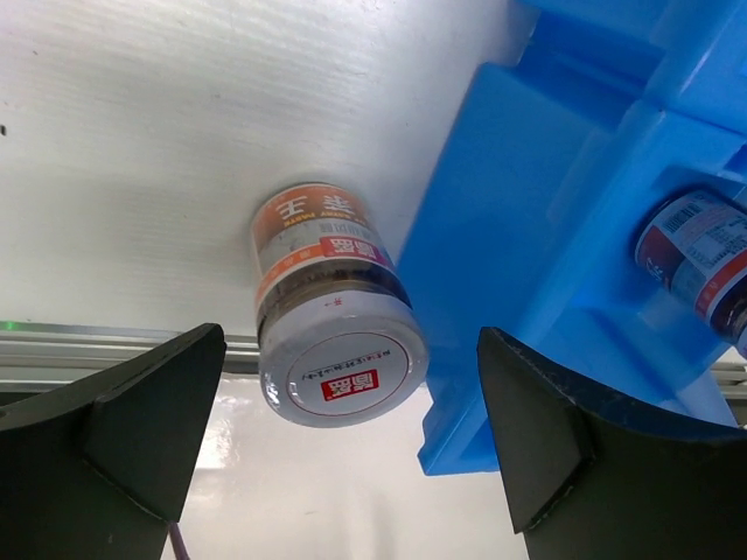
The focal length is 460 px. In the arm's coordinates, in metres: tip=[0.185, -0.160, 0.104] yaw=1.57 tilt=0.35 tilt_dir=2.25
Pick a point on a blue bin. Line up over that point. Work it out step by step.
Blue bin: at (556, 163)
Spot straight below the gripper: (348, 335)
Offset right in the picture ~ 0.072 m
Offset up in the picture ~ 0.046 m
Picture right, in the arm's axes = (cos(yaw), sin(yaw)) = (cos(1.57), sin(1.57)) = (0.001, 1.000)
Picture up, in the arm's axes = (-sin(yaw), cos(yaw)) = (-1.000, 0.001)
Move = offset right * picture right + offset up * picture up = 0.072 * (0.001, 1.000) + 0.046 * (-1.000, 0.001) = (-0.046, 0.072) m
Target = tip + move = (0.185, -0.160) + (-0.046, 0.072) = (0.139, -0.088) m
Length of the move = sqrt((-0.046)**2 + 0.072**2) = 0.085 m
Lined up before moving (within 0.02 m)? 0.085 >= 0.02, so no
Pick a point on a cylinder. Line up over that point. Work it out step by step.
Cylinder: at (343, 350)
Spot straight below the gripper: (348, 335)
Offset right in the picture ~ -0.002 m
Offset up in the picture ~ -0.005 m
Picture right, in the arm's axes = (cos(yaw), sin(yaw)) = (cos(1.57), sin(1.57)) = (0.001, 1.000)
Picture up, in the arm's axes = (-sin(yaw), cos(yaw)) = (-1.000, 0.001)
Move = offset right * picture right + offset up * picture up = -0.002 * (0.001, 1.000) + (-0.005) * (-1.000, 0.001) = (0.005, -0.002) m
Target = tip + move = (0.185, -0.160) + (0.005, -0.002) = (0.190, -0.162) m
Length of the move = sqrt(0.005**2 + (-0.002)**2) = 0.005 m
Lined up before moving (within 0.02 m)? 0.005 < 0.02, so yes
